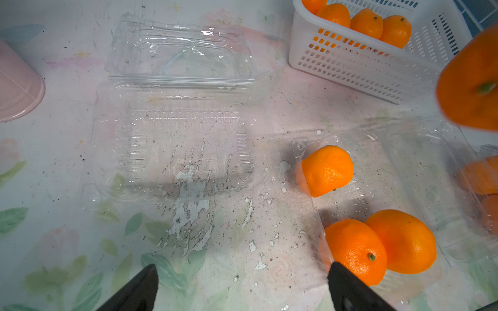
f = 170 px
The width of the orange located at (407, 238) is 5.5 centimetres.
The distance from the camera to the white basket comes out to 30.6 centimetres.
